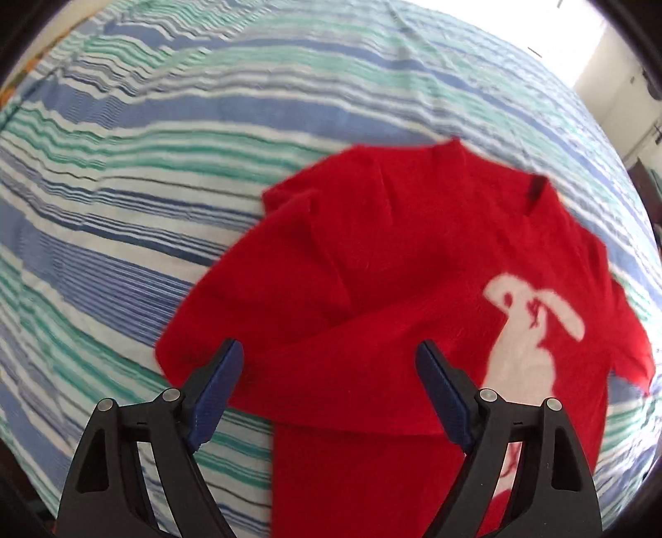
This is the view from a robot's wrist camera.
Prompt: what is distance of the white rabbit motif at (526, 331) to the camera
Give it in cm.
Response: 13.9

Prompt: From the camera's point of view, which is nearer: the spot at (534, 307) or the striped bed cover at (166, 124)?
Response: spot at (534, 307)

Prompt: how much further back is the spot at (277, 142) compared to the spot at (362, 283)
Give it in cm.
Response: 3.8

Prompt: How far is the spot at (430, 266) from where the picture was taken? Give it in cm.
Response: 14.2

Prompt: What's the depth to the red sweater at (393, 257)? Give it in cm.
Response: 14.1

Prompt: What's the depth to the spot at (402, 82)? Give it in cm.
Response: 22.2

